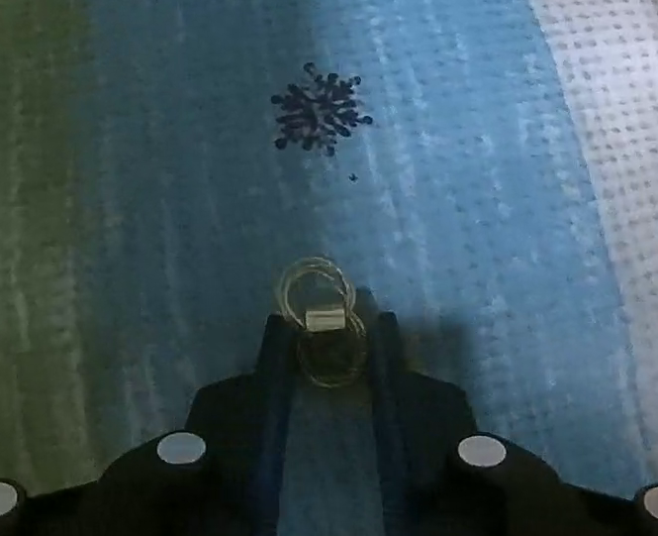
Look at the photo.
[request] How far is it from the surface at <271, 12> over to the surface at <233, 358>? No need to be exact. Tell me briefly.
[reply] That's roughly 8 cm.
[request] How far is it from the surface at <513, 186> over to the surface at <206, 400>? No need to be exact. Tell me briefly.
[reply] That's roughly 8 cm.
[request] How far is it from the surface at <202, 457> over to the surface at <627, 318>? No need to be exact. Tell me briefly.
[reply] That's roughly 10 cm.
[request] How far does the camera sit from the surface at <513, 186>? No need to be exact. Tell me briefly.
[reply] Depth: 13 cm.
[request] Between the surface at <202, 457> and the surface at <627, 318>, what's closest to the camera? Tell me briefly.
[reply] The surface at <202, 457> is the nearer one.
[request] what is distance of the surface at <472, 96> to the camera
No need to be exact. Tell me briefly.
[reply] 14 cm from the camera.
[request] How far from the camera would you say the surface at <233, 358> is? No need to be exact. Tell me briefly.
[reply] 12 cm, roughly.
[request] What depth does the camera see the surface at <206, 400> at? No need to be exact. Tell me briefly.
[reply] It's about 10 cm away.
